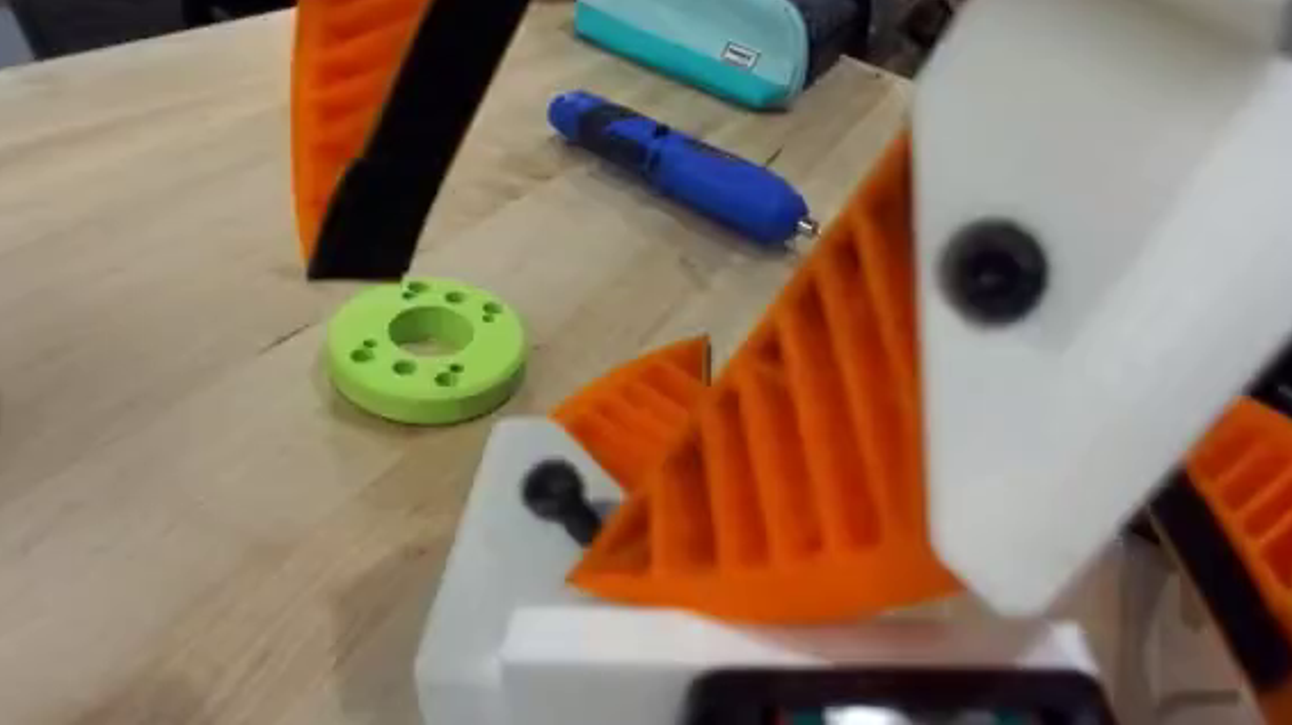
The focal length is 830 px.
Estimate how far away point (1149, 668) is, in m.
0.344
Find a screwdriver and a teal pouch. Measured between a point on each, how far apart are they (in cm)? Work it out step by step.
Screwdriver: at (675, 149), depth ≈ 55.6 cm
Teal pouch: at (691, 17), depth ≈ 73.2 cm
Gap across the image ≈ 15.3 cm
Depth gap = 73.2 - 55.6 = 17.6 cm
Distance = √(gap across the image² + depth gap²) = √(15.3² + 17.6²) = 23.3 cm
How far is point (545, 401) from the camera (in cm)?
39.0
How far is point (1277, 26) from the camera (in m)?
0.080
